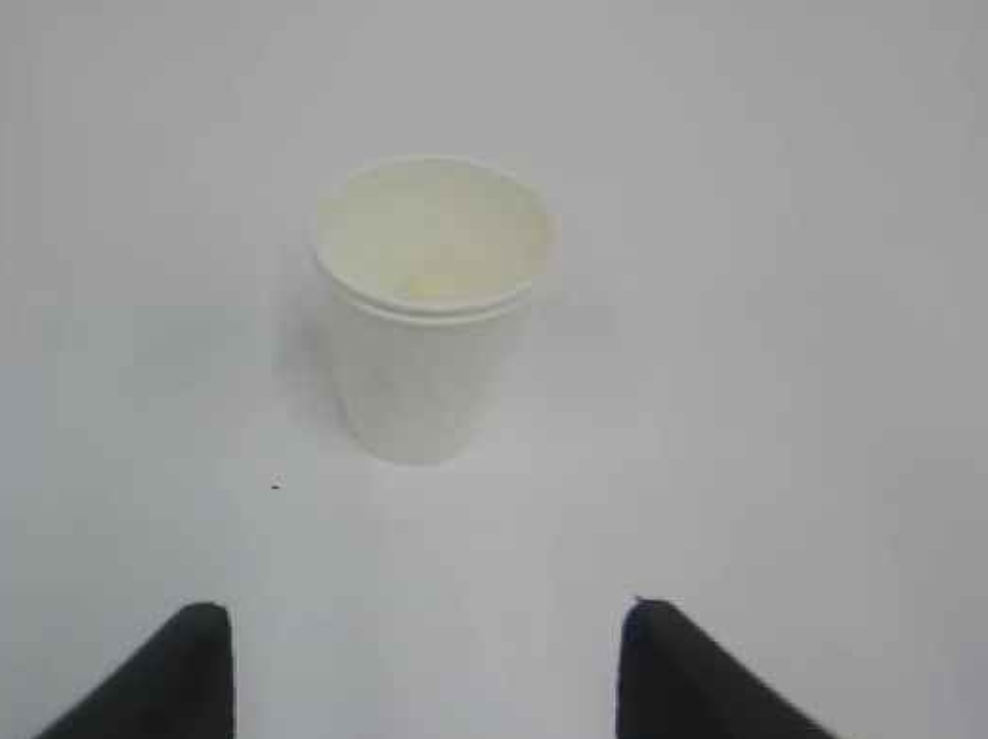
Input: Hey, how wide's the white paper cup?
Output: approx. 6.4cm
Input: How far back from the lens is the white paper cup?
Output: approx. 32.0cm
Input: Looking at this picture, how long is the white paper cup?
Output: approx. 10.0cm
